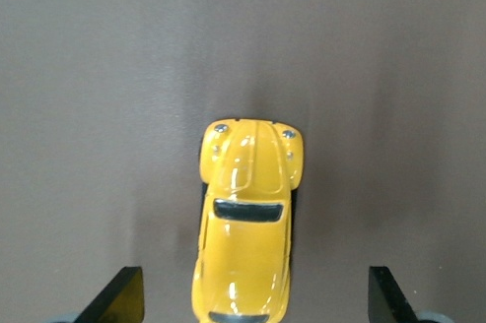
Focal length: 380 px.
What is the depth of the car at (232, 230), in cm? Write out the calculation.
Actual size ≈ 4.1 cm
Opposite edges: (199, 229), (291, 234)
Apparent size = sqrt((291 - 199)^2 + (234 - 229)^2) = 92 px
Distance from the camera = focal length * actual size / apparent size = 380 * 4.1 / 92 = 16.9 cm
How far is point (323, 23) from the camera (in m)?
0.19
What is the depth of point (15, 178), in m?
0.18
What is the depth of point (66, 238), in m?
0.19
